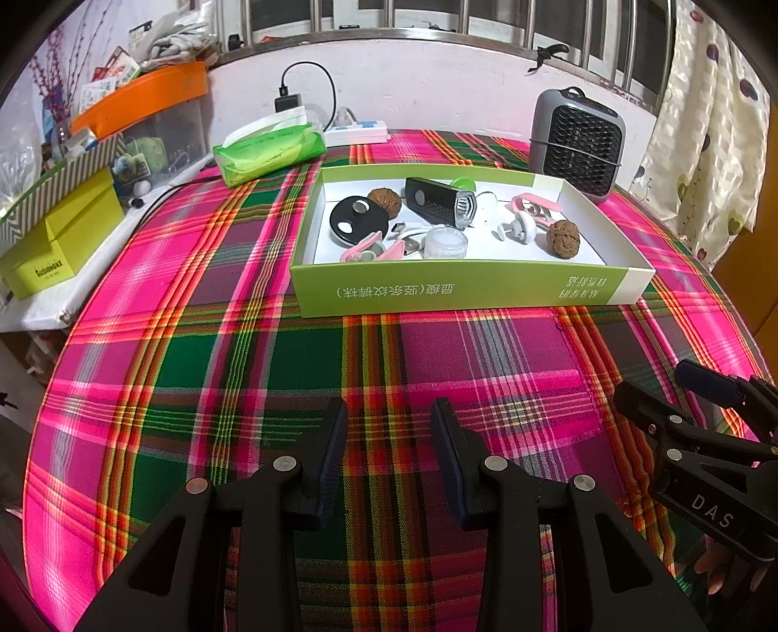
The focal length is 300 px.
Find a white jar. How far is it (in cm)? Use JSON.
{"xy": [445, 243], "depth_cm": 17.4}
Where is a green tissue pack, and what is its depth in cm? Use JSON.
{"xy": [270, 151], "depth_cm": 29.6}
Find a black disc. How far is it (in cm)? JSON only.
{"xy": [358, 219], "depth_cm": 19.4}
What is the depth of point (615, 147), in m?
0.217
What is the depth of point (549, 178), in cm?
23.7
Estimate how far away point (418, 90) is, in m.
0.432
